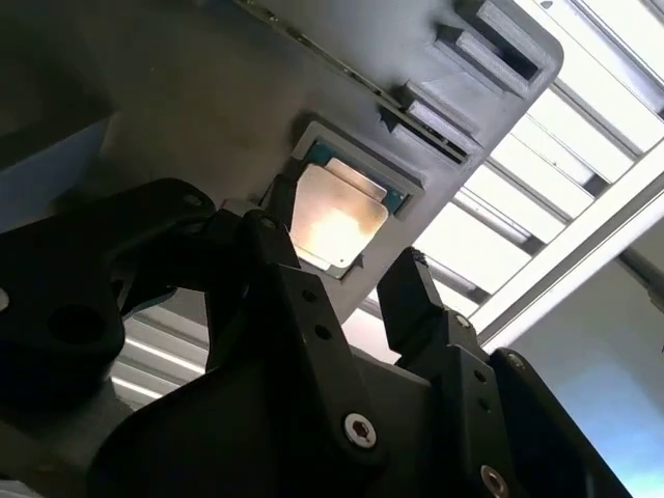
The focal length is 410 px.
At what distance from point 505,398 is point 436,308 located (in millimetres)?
31

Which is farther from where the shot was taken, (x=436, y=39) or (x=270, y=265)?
(x=436, y=39)

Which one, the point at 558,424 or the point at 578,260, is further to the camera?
the point at 578,260

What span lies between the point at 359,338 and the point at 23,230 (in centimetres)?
19.7

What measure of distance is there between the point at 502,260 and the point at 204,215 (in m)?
0.169

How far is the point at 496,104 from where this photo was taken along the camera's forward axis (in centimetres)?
16.6

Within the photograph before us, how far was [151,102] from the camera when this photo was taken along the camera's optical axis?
0.167m

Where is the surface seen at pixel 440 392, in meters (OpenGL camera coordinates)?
(0.024, -0.031, -0.088)

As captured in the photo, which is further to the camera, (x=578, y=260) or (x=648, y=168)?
(x=578, y=260)

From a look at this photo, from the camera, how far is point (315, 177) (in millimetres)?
170

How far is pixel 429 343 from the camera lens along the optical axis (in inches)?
4.47

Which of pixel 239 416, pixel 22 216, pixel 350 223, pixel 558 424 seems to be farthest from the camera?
pixel 350 223

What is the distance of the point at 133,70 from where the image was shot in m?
0.160

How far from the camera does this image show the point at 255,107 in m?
0.169

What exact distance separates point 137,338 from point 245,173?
132 mm

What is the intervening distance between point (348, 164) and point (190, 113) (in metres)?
0.069

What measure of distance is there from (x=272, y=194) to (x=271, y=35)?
66mm

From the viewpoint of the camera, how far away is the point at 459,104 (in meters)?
0.166

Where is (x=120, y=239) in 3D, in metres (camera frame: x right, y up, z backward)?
(-0.042, 0.002, -0.082)

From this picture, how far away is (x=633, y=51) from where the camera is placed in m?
0.165

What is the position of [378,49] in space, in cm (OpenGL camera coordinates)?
(1.8, 7.7, -15.7)

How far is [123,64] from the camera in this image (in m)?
0.159

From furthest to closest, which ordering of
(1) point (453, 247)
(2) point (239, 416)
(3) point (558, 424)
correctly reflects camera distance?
(1) point (453, 247) > (3) point (558, 424) > (2) point (239, 416)
